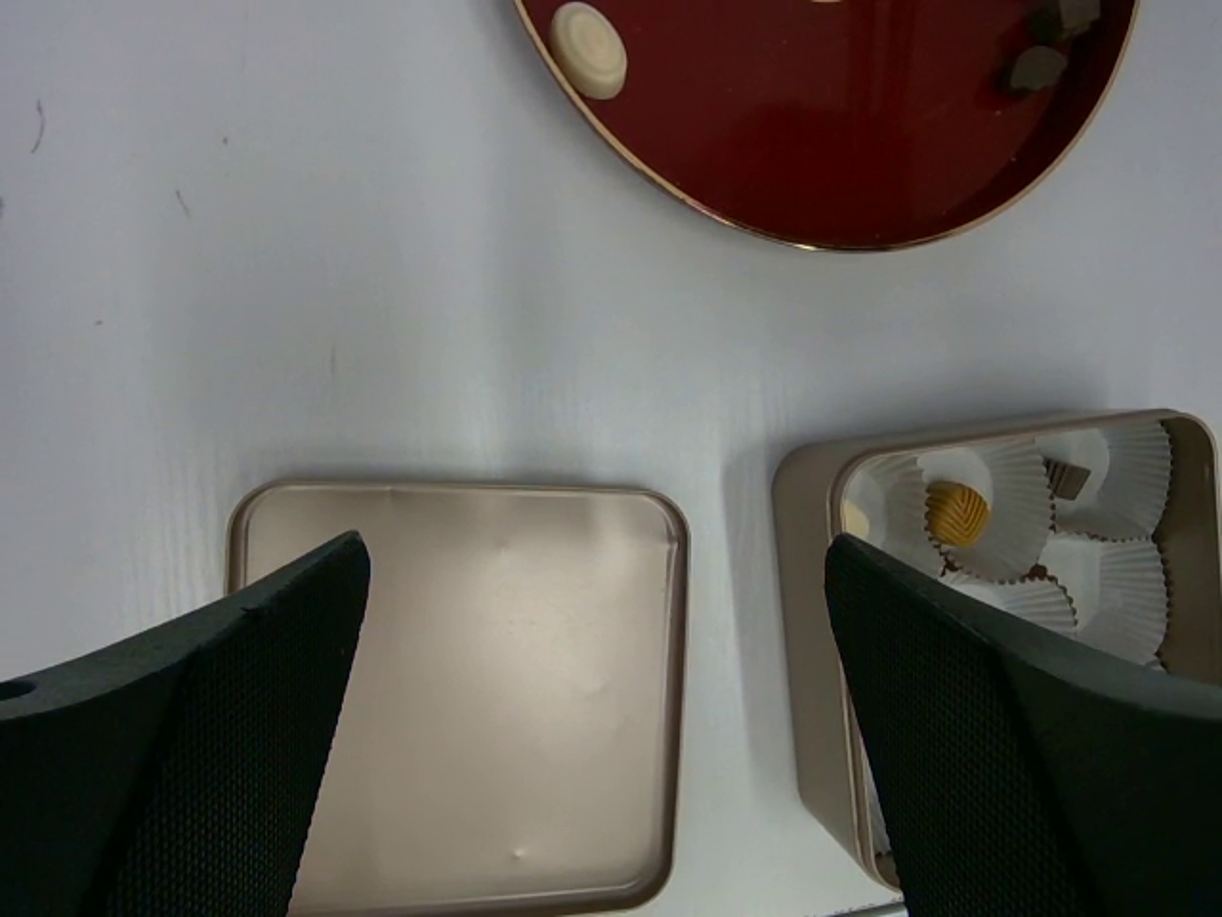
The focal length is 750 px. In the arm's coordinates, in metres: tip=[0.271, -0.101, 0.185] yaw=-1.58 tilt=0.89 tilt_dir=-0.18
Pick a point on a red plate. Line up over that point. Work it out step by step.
Red plate: at (850, 123)
Spot straight below the gripper: (517, 502)
Error right in the picture ≈ 0.148 m
Error up in the picture ≈ 0.170 m
Picture right, in the arm's axes = (cos(yaw), sin(yaw)) = (cos(-1.58), sin(-1.58)) = (-0.009, -1.000)
Picture up, in the arm's axes = (-sin(yaw), cos(yaw)) = (1.000, -0.009)
Move = error right × picture right + error up × picture up = 0.148 × (-0.009, -1.000) + 0.170 × (1.000, -0.009) = (0.169, -0.150) m
Target = tip + move = (0.271, -0.101) + (0.169, -0.150) = (0.440, -0.251) m
Distance to move = √(0.169² + (-0.150)²) = 0.226 m
Already lined up (within 0.02 m)? 0.226 ≥ 0.02, so no
